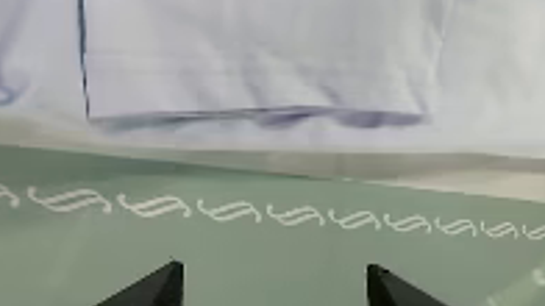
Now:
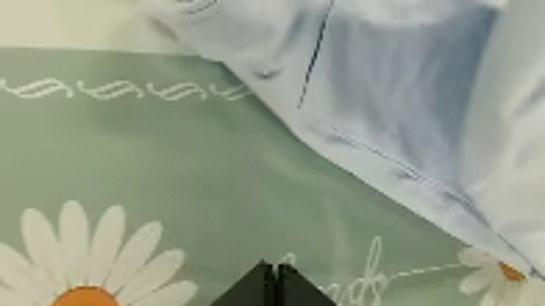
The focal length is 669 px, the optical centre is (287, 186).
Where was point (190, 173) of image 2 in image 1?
[295, 304]
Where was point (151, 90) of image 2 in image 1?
[267, 211]
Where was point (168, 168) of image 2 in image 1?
[273, 297]
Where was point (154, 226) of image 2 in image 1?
out of view
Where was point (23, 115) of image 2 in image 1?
[134, 232]
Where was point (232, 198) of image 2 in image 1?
out of view
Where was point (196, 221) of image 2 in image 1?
out of view
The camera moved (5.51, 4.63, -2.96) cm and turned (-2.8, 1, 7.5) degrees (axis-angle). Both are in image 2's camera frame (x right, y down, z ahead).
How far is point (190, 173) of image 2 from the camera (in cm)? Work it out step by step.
Match in image 1: (295, 304)
Lens distortion: small
Corrected for the turn = (295, 304) rotated by (2.8, -1, -7.5) degrees = (296, 269)
Disparity in x = 296 - 190 = 106 px
Pixels from centre = 296 - 287 = 9 px
Depth = (focal length * move right - pixels from centre * move ahead) / disparity = (669 * 5.51 - 9 * (-2.96)) / 106 = (3686.19 - (-26.64)) / 106 = 3712.83 / 106 = 35.0 cm
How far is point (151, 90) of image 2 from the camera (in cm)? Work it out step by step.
Match in image 1: (267, 211)
Lens distortion: small
Corrected for the turn = (267, 211) rotated by (2.8, -1, -7.5) degrees = (257, 182)
Disparity in x = 257 - 151 = 106 px
Pixels from centre = 257 - 287 = -30 px
Depth = (focal length * move right - pixels from centre * move ahead) / disparity = (669 * 5.51 - (-30) * (-2.96)) / 106 = (3686.19 - 88.8) / 106 = 3597.39 / 106 = 33.9 cm
